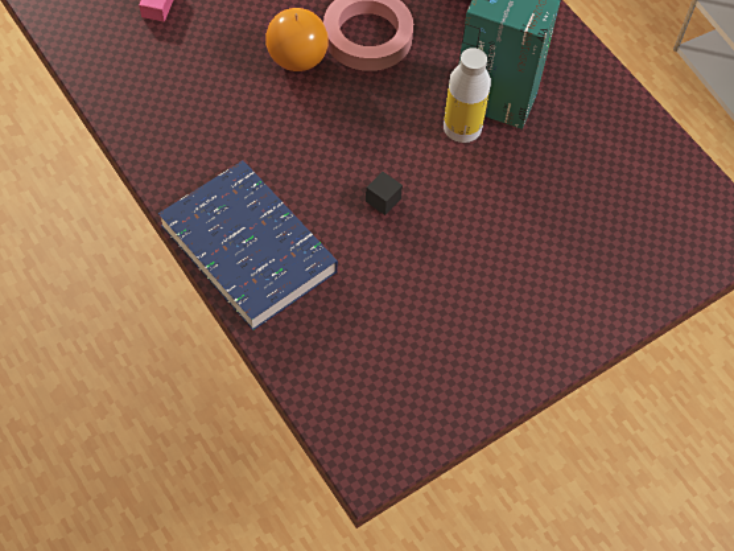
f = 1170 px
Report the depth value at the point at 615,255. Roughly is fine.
1.4m

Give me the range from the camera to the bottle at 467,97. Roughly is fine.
1.4m

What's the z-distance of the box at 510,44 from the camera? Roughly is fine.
1.3m

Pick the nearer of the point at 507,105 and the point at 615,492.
the point at 507,105

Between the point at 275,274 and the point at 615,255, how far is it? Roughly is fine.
0.4m

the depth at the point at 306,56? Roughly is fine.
1.4m

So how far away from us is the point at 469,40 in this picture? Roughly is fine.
1.4m

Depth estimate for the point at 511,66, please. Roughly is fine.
1.4m

